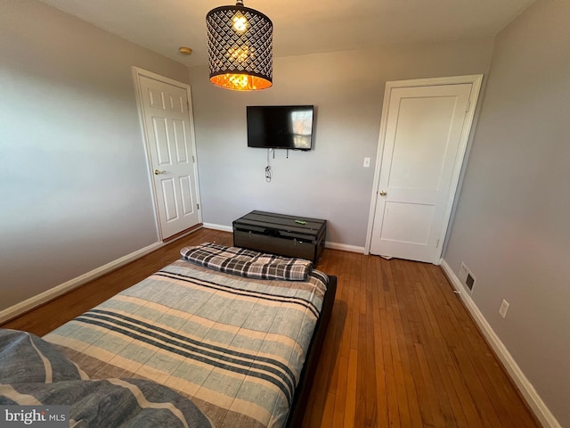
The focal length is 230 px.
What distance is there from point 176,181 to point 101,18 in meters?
1.75

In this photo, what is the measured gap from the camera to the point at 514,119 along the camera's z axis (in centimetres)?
171

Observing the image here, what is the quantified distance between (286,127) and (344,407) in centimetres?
266

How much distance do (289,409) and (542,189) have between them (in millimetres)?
1858

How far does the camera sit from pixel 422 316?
1.94m

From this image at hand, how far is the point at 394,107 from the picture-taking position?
97.7 inches

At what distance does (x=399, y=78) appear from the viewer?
2396 millimetres

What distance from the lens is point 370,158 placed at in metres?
2.70

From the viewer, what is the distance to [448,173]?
2.48 meters

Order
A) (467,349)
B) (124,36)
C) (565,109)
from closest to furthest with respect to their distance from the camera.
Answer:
1. (565,109)
2. (467,349)
3. (124,36)

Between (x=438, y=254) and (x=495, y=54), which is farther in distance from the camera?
(x=438, y=254)

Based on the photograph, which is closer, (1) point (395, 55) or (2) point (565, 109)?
(2) point (565, 109)

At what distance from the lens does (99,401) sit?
1.96ft

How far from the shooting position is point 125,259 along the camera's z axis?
2.64 m

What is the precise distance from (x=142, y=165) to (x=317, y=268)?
2415mm

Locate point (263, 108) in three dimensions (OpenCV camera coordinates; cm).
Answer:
(-27, -132, 286)

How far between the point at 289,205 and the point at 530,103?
2.37 meters

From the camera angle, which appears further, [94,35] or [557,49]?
[94,35]

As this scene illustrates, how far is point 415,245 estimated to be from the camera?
279 centimetres

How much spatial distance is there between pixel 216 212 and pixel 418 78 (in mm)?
3129

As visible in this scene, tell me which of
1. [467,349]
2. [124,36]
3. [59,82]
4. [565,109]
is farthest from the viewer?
[124,36]

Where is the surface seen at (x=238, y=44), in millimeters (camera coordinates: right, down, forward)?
(-223, -810, 1091)

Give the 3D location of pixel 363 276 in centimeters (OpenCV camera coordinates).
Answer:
(87, 69, 251)
